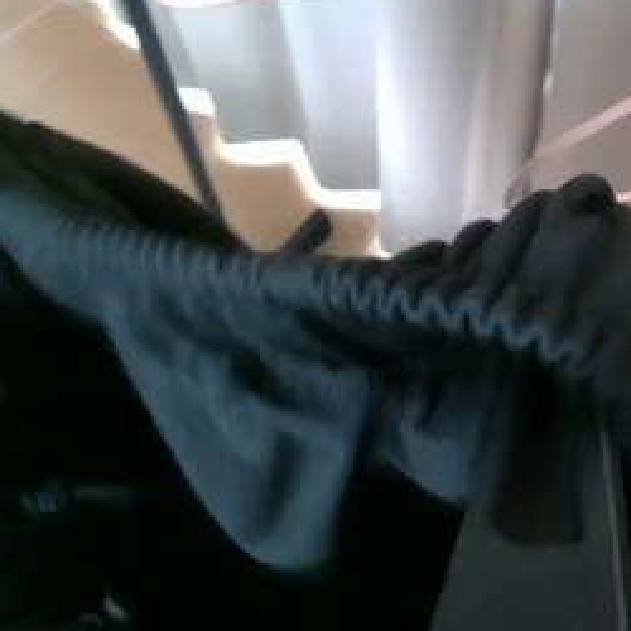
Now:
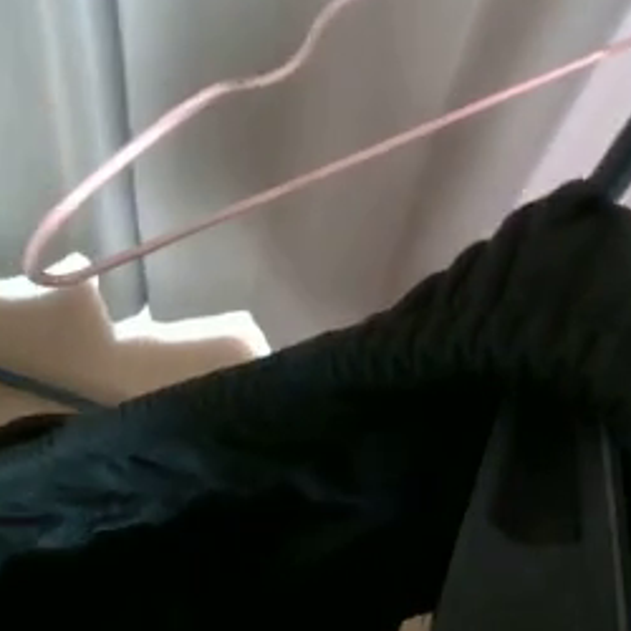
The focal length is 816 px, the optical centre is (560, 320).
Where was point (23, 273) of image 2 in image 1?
hidden
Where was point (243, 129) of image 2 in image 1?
[629, 151]
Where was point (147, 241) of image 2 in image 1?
hidden
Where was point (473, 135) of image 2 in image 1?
out of view
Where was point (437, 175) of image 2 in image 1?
out of view
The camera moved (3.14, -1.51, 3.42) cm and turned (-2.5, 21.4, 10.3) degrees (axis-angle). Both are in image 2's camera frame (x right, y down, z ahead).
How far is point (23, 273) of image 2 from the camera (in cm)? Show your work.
Match in image 1: hidden, so can't triangulate
Depth ≈ 116.8 cm
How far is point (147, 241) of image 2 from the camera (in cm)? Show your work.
Match in image 1: hidden, so can't triangulate
Depth ≈ 101.4 cm
